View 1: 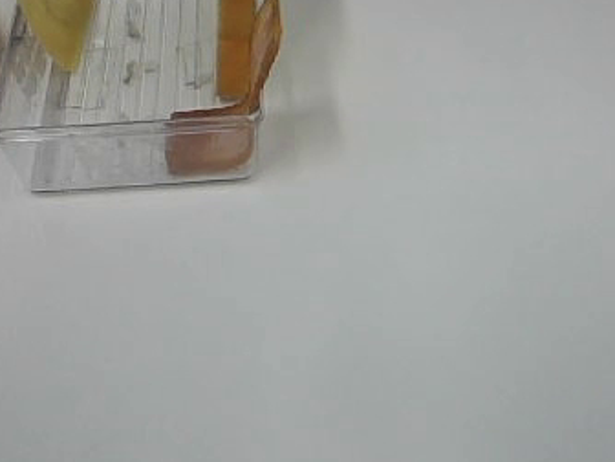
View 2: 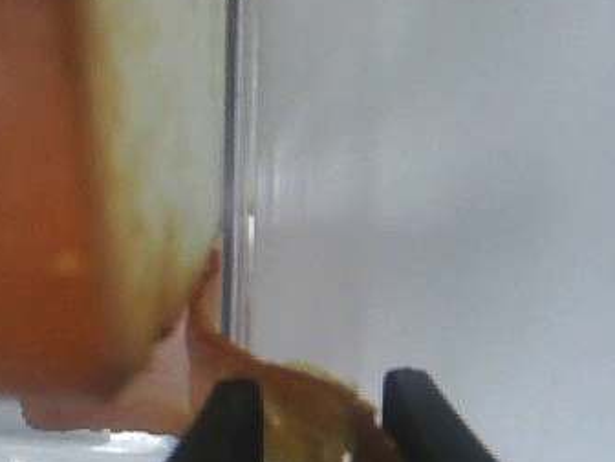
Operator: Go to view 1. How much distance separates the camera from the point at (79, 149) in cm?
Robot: Looks like 45.3 centimeters.
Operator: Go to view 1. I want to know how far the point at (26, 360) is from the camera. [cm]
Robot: The depth is 41.0 centimeters.
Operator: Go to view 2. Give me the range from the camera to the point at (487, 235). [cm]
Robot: Approximately 18.4 centimeters.
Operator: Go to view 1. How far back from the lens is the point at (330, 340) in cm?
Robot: The point at (330, 340) sits about 41.2 centimeters away.
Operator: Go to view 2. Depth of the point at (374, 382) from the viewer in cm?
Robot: Estimated at 19.3 centimeters.
